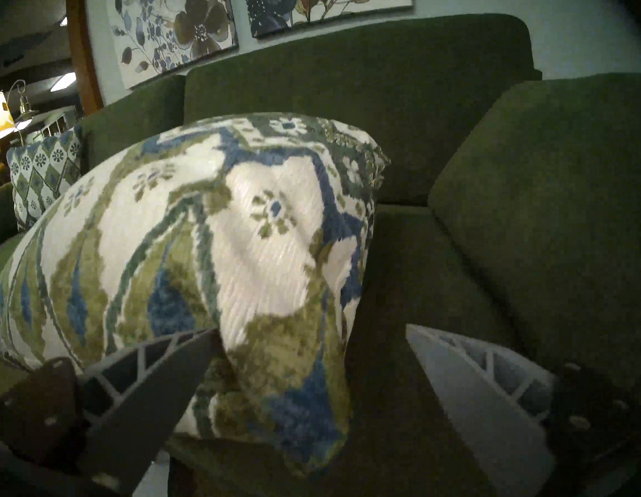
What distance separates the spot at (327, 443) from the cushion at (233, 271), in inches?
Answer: 2.9in
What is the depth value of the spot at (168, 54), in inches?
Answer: 44.2in
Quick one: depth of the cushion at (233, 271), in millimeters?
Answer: 106mm
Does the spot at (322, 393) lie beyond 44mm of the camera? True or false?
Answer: true
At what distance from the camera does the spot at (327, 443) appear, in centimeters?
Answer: 8.7cm
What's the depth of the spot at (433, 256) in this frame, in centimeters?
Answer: 37.5cm
